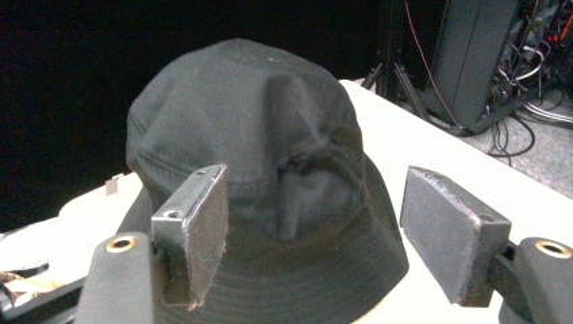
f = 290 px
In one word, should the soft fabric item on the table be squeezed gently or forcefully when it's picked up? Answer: Gently
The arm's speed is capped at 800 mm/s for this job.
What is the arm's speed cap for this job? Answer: 800 mm/s
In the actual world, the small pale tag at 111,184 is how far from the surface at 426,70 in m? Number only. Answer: 1.370
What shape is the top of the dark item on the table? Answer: It is a rounded dome.
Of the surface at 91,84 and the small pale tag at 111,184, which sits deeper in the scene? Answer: surface at 91,84
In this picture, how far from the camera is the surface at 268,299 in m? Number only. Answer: 0.221
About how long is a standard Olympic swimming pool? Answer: 50 metres
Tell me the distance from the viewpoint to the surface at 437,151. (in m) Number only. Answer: 0.441
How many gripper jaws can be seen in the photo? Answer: There are two gripper jaws.
